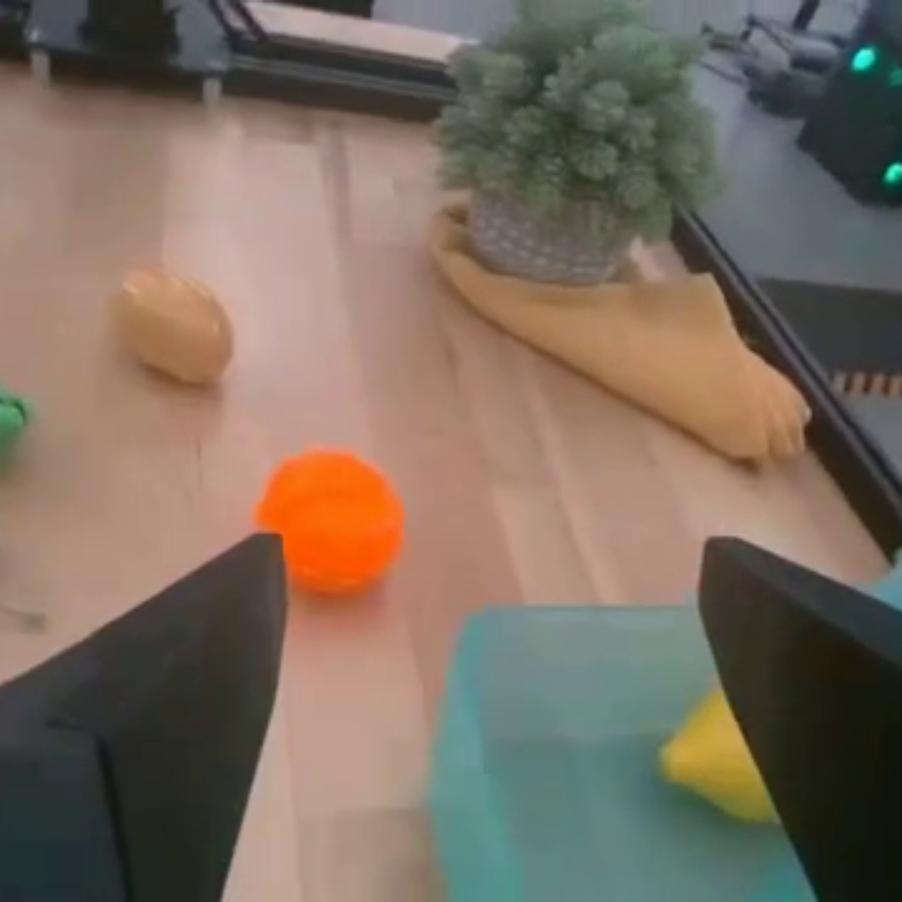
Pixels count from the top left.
How far apart sideways are the gripper tips and the orange toy fruit at (334, 512), and in what direction? Give it in cm. Count left as positive. +3.4
Estimate the camera's range to the orange toy fruit at (334, 512). Give it in cm. 28.2
